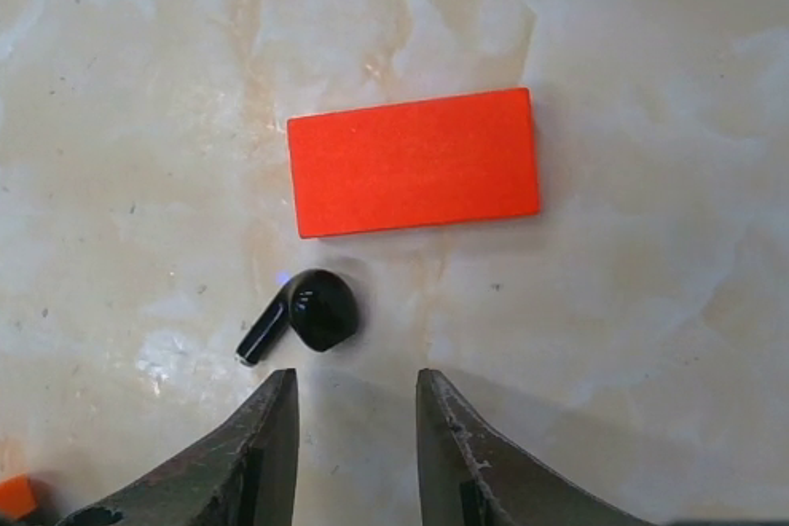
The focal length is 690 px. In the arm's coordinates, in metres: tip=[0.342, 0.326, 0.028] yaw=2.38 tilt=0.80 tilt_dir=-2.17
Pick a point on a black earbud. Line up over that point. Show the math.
Black earbud: pixel (311, 306)
Spot straight below the gripper: (364, 381)
Offset right in the picture: about -0.010 m
Offset up in the picture: about 0.018 m
Picture right, in the arm's axes = (cos(yaw), sin(yaw)) = (cos(2.38), sin(2.38)) = (-0.724, 0.690)
Picture up, in the arm's axes = (-sin(yaw), cos(yaw)) = (-0.690, -0.724)
Move = offset right * picture right + offset up * picture up = -0.010 * (-0.724, 0.690) + 0.018 * (-0.690, -0.724) = (-0.005, -0.020) m
Target = tip + move = (0.342, 0.326) + (-0.005, -0.020) = (0.337, 0.306) m
Length of the move = sqrt((-0.005)^2 + (-0.020)^2) = 0.021 m
Lined up already (within 0.02 m)? 0.021 >= 0.02, so no
